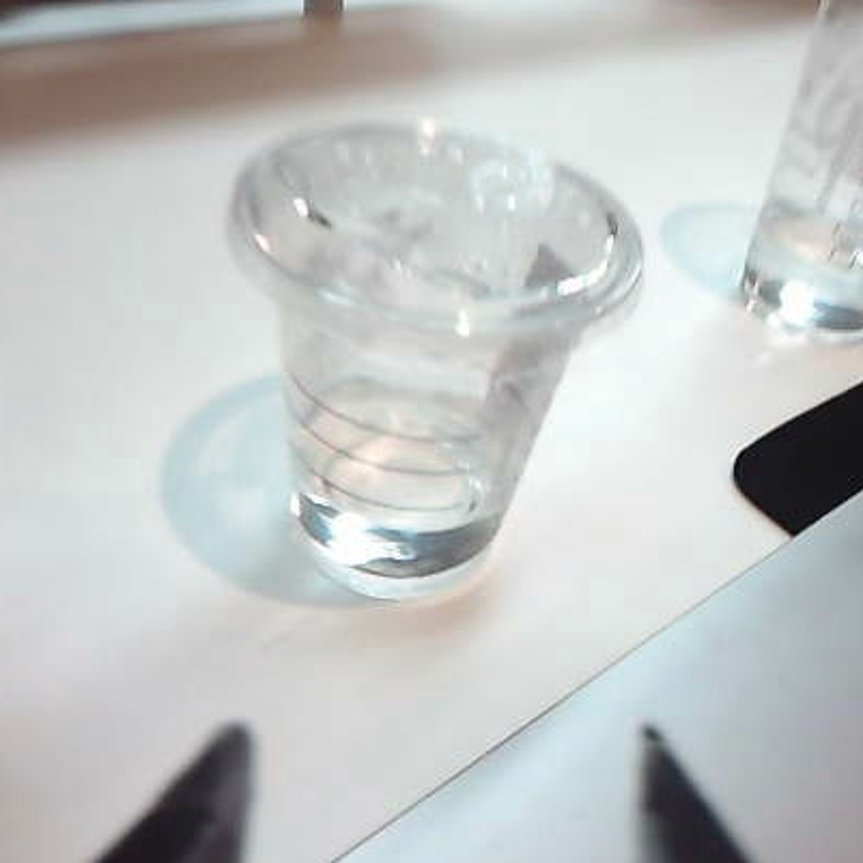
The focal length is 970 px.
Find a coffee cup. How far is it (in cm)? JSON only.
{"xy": [427, 351], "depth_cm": 20.7}
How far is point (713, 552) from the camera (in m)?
0.310
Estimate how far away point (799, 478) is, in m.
0.339
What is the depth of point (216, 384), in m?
0.326
